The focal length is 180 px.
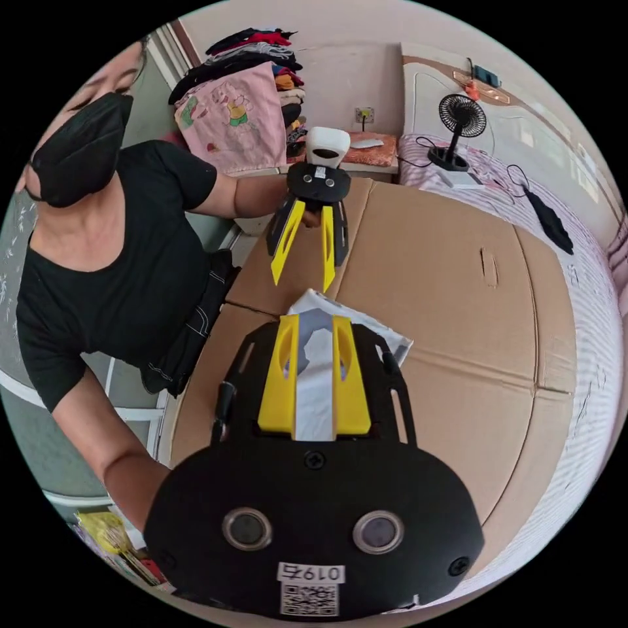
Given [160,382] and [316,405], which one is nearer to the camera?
[316,405]

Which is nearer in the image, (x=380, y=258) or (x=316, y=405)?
(x=316, y=405)

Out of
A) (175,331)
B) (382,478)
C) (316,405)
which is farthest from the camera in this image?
(175,331)

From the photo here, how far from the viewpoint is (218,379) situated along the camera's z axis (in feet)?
1.351

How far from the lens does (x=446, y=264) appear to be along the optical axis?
1.393 ft

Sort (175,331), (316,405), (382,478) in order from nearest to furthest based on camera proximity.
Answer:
(382,478), (316,405), (175,331)

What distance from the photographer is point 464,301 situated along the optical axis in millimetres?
378

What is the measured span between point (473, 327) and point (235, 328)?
61.0cm

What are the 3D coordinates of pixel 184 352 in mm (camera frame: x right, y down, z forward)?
(-390, 102, 462)

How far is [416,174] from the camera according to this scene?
2.155 feet

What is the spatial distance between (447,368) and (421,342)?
8.4 centimetres

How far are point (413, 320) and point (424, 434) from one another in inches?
9.92

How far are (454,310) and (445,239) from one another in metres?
0.248

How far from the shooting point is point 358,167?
2.885 feet

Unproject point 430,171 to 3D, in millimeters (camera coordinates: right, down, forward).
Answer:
(586, -738, 632)

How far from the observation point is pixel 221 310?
50.0 cm

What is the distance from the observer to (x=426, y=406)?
31.6cm

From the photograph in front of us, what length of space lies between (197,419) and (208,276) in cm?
41.6

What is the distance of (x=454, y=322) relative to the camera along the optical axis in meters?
0.365

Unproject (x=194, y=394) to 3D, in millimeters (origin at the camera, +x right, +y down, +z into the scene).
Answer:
(-322, 204, 406)

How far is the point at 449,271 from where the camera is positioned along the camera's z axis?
16.38 inches

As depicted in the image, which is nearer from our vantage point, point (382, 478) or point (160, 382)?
point (382, 478)

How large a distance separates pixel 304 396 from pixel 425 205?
74.0 centimetres
